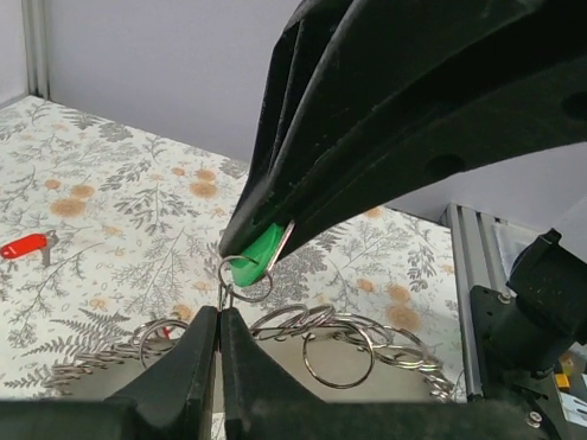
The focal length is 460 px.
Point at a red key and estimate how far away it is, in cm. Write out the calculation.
Pixel: (33, 242)
Endpoints: (0, 254), (46, 237)
Apparent span = √((46 − 0)² + (254 − 237)²) = 49 px
Actual span ≈ 4.8 cm
Depth = focal length × actual span / apparent span = 460 × 4.8 / 49 = 45.1 cm
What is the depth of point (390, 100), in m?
0.10
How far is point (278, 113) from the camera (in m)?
0.16
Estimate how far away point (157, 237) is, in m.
0.54
